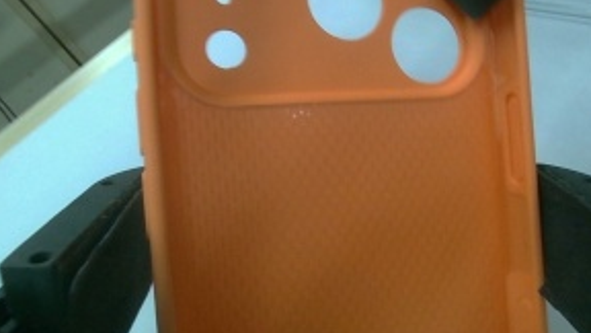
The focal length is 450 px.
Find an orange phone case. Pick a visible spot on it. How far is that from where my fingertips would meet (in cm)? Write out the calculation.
Where the fingertips would meet: pixel (336, 190), depth ~ 11.4 cm
Orange phone case: pixel (341, 175), depth ~ 9.0 cm
Forward = object depth - fingertip depth = 9.0 - 11.4 = -2.4 cm
Right of the fingertips ~ -0.1 cm
Down from the fingertips ~ -0.4 cm
Distance = sqrt(forward**2 + right**2 + down**2) = sqrt((-2.4)**2 + (-0.1)**2 + (-0.4)**2) = 2.4 cm
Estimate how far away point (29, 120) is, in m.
0.44
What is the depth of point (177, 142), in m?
0.09
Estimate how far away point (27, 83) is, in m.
1.33
